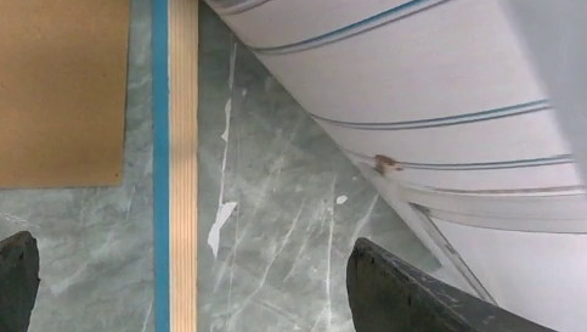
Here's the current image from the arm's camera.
1. Between the spot at pixel [300, 287] and the spot at pixel [72, 219], what's the distance? (Unit: inches) Format: JSON
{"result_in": 5.9}
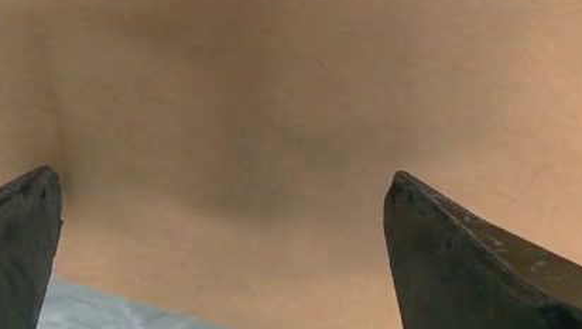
2. Between the spot at pixel [503, 237] and the spot at pixel [567, 156], what's the distance? (Unit: inches) Format: JSON
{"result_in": 3.8}
